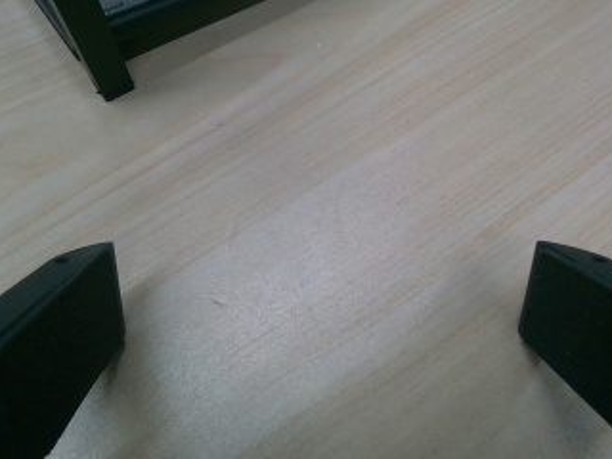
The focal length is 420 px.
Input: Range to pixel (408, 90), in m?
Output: 0.167 metres.
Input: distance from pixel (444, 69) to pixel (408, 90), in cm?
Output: 2.0 centimetres.
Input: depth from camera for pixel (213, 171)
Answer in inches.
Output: 5.7 inches.
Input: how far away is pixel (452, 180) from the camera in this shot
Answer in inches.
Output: 5.9 inches.
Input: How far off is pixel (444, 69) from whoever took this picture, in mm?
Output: 173 millimetres.
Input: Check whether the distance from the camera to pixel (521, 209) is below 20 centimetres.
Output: Yes.
